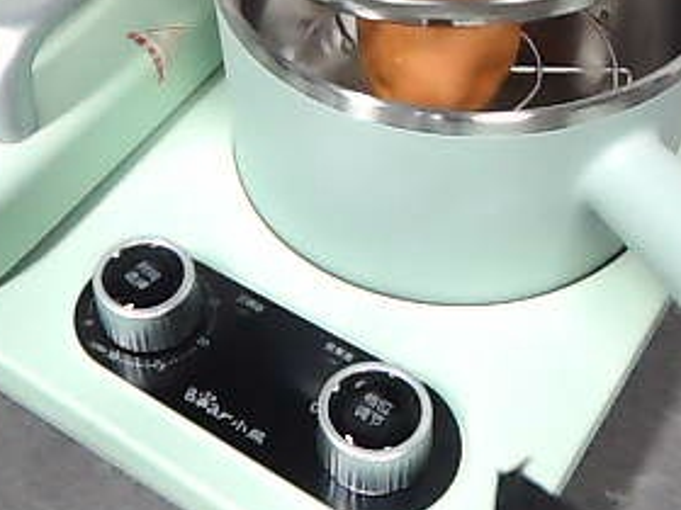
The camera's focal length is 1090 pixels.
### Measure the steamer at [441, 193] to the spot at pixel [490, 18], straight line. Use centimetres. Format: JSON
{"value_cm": 5}

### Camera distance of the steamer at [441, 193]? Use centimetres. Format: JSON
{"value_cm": 32}

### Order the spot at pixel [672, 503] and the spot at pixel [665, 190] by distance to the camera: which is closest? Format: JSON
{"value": "spot at pixel [665, 190]"}

